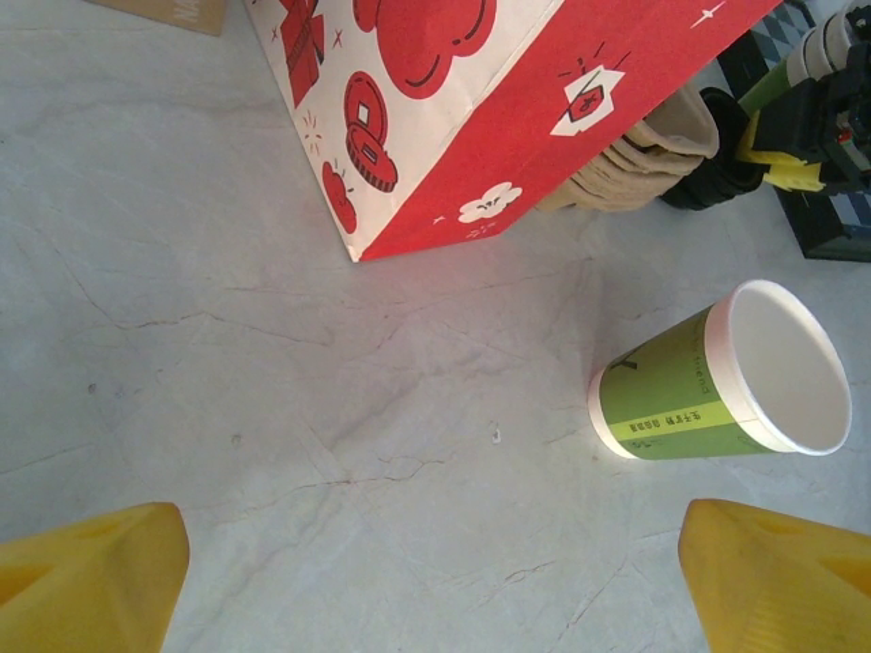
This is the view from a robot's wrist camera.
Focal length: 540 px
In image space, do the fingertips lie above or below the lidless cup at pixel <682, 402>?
below
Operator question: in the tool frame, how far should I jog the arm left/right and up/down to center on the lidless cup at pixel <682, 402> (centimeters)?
right by 12.6 cm, down by 7.6 cm
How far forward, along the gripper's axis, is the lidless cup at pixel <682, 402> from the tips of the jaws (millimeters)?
152 mm
